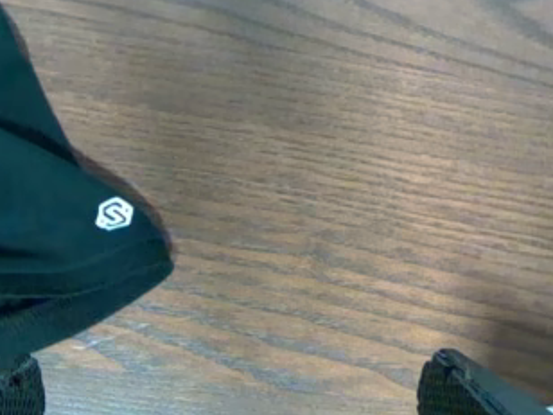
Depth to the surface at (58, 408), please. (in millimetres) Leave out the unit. 284
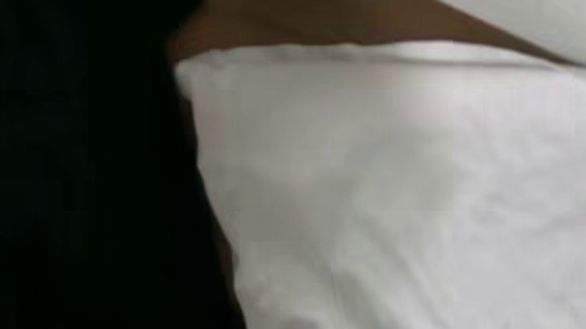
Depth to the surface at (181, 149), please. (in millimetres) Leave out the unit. 349
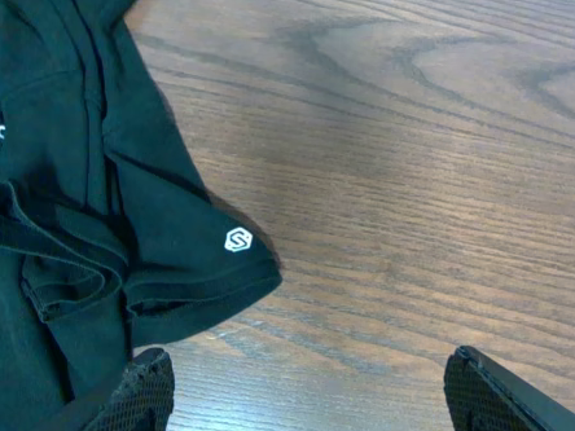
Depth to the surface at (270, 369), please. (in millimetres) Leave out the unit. 284
